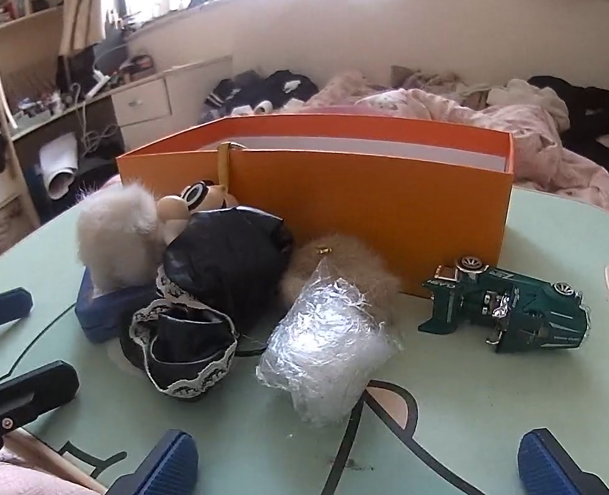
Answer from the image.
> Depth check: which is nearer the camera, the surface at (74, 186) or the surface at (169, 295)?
The surface at (169, 295).
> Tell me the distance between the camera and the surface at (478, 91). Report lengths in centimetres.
107.3 centimeters.
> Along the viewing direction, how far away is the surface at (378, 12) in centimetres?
122.8 centimeters.
